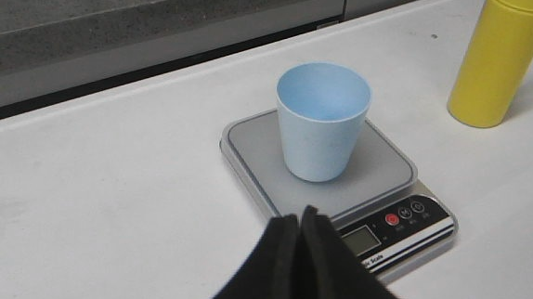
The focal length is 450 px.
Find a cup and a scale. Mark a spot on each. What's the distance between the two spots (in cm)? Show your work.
Cup: at (322, 98), depth ≈ 40.0 cm
Scale: at (391, 221), depth ≈ 39.0 cm
Offset across the image ≈ 12.1 cm
Depth offset = 40.0 - 39.0 = 1.0 cm
Total distance = sqrt(offset across the image^2 + depth offset^2) = sqrt(12.1^2 + 1.0^2) = 12.1 cm
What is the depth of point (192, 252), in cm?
38.4
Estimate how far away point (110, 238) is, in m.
0.39
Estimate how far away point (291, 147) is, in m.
0.37
